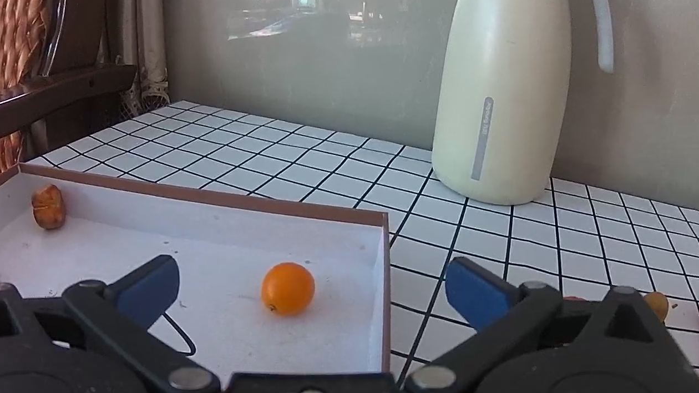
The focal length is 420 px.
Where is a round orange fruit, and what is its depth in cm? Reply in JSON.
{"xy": [288, 288], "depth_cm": 23.3}
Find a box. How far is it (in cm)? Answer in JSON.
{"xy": [381, 286], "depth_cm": 21.4}
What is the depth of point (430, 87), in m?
0.51
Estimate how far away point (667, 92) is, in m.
0.36
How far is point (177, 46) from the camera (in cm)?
68.0
